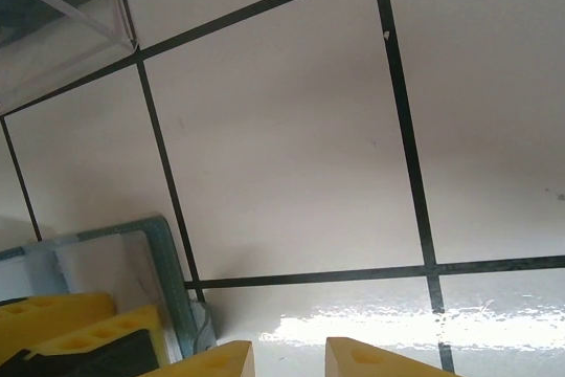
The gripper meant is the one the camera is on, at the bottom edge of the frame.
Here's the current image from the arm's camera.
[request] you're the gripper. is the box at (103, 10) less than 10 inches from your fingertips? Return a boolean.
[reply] true
